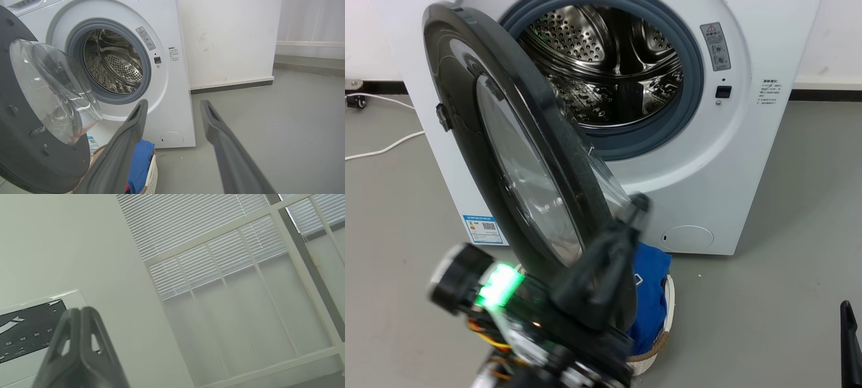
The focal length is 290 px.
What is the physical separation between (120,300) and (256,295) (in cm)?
111.8

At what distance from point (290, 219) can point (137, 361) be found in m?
1.450

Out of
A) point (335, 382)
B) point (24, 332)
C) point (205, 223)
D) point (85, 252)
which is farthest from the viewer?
point (205, 223)

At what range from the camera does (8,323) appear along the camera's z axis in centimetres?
47.4

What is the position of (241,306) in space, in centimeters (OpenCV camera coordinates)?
(44.2, 10.5, 213.1)

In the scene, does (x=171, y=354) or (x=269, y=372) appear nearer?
(x=171, y=354)

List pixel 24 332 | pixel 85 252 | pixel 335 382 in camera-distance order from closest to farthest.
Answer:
pixel 24 332
pixel 85 252
pixel 335 382

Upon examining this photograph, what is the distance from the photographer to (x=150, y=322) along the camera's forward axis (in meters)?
1.368

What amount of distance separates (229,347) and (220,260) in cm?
60.3

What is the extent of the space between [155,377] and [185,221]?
4.421ft

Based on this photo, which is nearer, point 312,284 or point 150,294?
point 150,294

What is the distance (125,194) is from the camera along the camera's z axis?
2327 mm

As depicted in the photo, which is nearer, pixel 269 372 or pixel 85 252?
pixel 85 252

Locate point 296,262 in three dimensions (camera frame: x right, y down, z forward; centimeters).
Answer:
(74.8, -17.9, 205.2)

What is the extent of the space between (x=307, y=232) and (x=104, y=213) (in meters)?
1.331

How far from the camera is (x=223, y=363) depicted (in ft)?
6.972

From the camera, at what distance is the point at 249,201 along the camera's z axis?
2.252m

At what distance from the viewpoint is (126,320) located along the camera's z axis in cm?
129.5

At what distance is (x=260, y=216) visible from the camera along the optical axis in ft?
7.080

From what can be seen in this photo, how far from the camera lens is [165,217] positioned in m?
2.301

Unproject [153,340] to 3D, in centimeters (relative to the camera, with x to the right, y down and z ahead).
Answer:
(-8.7, 23.0, 134.5)

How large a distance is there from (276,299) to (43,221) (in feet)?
5.088

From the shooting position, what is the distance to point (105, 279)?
4.270 ft
